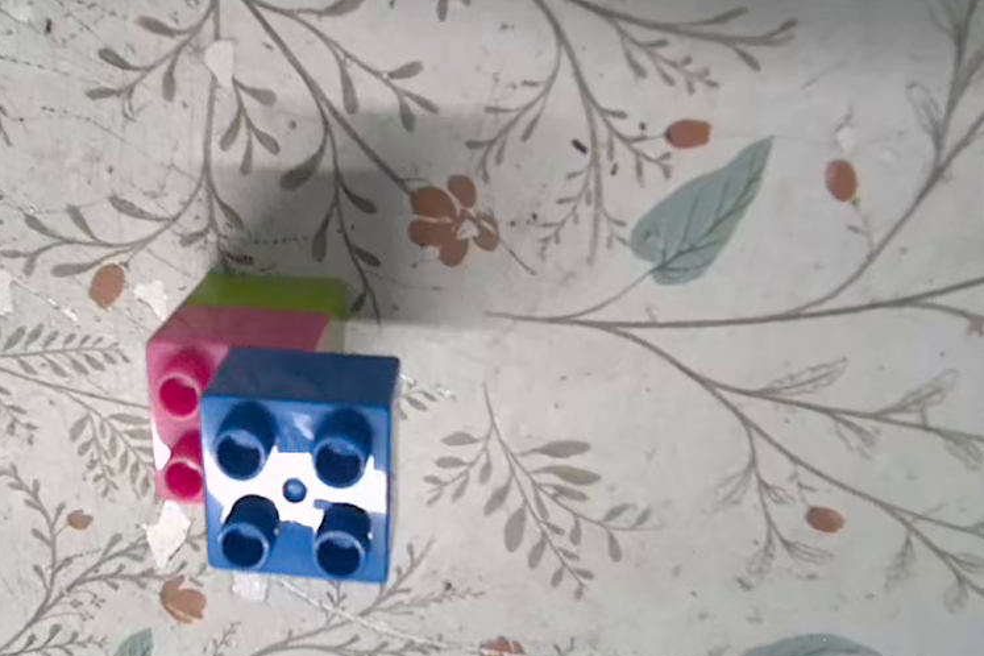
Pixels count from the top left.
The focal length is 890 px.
Operator: Measure the width of the dark blue square lego brick at pixel x=297, y=434 from the image.
Robot: 30 mm
